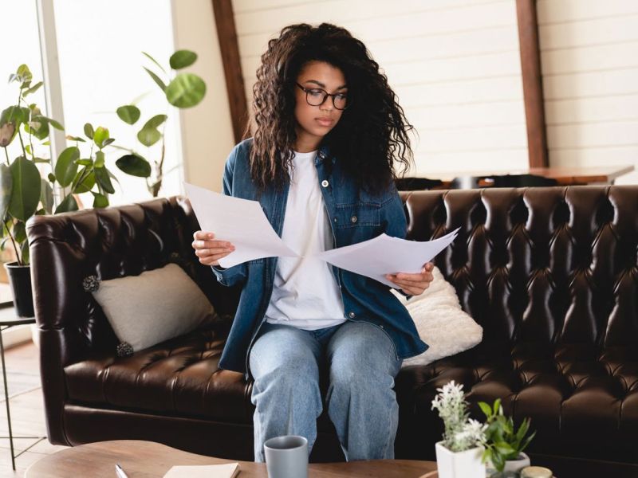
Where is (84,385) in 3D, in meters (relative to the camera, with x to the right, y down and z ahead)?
(-0.77, 0.48, 2.48)

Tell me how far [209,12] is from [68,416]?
146 inches

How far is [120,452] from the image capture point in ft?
5.52

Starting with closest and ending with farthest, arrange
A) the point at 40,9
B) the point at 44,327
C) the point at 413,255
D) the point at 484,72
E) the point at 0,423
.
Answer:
the point at 413,255
the point at 44,327
the point at 0,423
the point at 40,9
the point at 484,72

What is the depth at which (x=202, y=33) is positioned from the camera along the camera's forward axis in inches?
212

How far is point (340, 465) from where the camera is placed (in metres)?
1.55

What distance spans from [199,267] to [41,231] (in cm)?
65

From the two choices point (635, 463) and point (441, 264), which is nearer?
point (635, 463)

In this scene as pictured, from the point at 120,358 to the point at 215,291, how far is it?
1.78 feet

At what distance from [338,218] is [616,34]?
330 centimetres

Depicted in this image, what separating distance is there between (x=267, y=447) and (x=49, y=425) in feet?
4.86

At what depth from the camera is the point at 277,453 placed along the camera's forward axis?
1.35 m

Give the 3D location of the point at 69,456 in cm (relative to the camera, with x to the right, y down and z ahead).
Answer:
(-55, 48, 167)

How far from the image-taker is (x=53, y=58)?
162 inches

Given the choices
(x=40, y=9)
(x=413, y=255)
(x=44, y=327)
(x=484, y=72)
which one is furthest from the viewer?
(x=484, y=72)

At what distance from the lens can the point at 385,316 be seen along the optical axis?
2.06 metres

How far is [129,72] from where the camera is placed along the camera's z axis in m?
4.91

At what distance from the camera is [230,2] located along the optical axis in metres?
5.53

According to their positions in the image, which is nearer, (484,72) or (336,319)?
(336,319)

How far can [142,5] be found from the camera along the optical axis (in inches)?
197

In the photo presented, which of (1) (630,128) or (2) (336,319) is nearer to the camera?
(2) (336,319)

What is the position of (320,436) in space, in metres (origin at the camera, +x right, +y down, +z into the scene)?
(0.01, 0.56, 2.14)

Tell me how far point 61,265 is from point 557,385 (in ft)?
5.28
